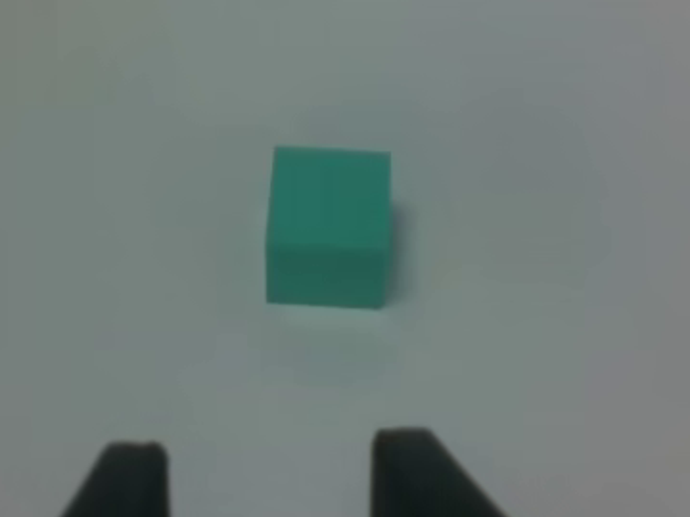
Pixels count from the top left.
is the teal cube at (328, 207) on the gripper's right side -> Yes.
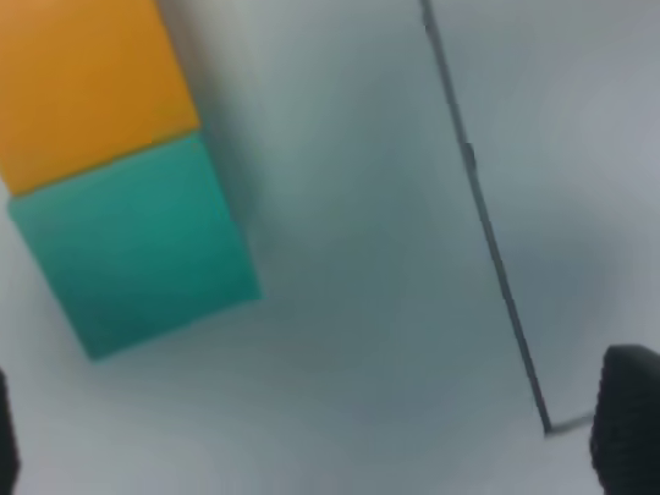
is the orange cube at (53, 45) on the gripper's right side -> No.
